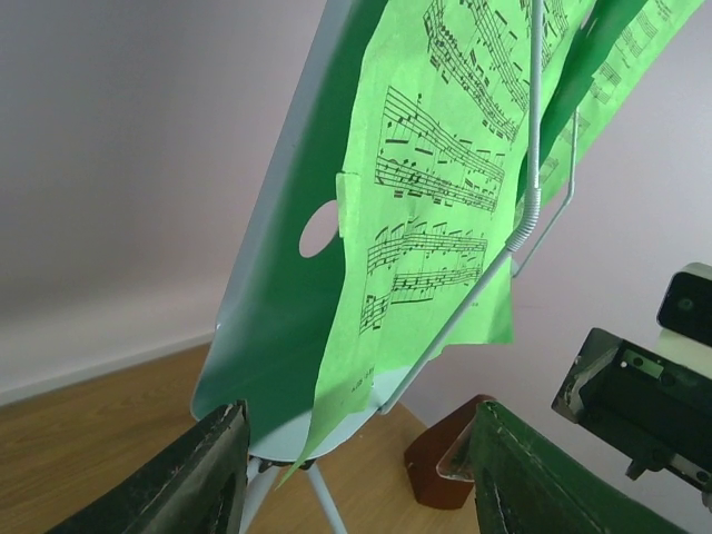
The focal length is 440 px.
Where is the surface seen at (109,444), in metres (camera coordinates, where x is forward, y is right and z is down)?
(0.573, -0.324, 0.229)

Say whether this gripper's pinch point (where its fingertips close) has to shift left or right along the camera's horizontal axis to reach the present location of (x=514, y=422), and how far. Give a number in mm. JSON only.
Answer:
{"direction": "right", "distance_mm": 28}

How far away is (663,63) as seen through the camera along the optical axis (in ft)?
2.158

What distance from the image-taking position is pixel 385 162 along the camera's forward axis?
11.8 centimetres

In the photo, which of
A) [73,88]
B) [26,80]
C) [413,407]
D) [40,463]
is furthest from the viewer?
[413,407]

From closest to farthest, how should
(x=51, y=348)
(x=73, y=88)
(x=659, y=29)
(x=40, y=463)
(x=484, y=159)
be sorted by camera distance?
(x=484, y=159) < (x=659, y=29) < (x=73, y=88) < (x=40, y=463) < (x=51, y=348)

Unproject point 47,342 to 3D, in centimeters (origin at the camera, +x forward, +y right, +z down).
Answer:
(57.9, -41.2, 9.5)

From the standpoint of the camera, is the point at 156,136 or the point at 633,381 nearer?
the point at 633,381

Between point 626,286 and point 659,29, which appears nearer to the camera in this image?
point 659,29

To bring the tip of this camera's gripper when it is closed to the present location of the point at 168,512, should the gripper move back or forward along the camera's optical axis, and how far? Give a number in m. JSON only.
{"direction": "back", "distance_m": 0.036}

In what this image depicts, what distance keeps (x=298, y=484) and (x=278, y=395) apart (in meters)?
0.576

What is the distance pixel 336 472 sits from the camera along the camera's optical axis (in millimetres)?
698

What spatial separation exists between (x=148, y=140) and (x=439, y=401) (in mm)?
732

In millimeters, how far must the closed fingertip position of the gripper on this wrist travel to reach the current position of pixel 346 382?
21

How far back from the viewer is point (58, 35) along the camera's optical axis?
15.58 inches

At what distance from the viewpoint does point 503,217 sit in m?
0.265

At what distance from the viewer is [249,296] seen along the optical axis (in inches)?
4.77

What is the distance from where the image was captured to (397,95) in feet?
0.363

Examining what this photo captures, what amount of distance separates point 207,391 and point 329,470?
631mm

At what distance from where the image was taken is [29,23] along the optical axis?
0.376m

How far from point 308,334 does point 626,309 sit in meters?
0.731

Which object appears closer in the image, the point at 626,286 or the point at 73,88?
the point at 73,88

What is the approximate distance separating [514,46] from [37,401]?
27.08 inches

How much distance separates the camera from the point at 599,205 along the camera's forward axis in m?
0.726

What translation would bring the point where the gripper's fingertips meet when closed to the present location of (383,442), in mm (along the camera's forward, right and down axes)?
(706, 52, 280)

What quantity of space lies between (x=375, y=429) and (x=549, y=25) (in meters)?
0.745

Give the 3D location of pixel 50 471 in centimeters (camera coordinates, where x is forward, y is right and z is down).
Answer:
(51.4, -36.2, 23.8)
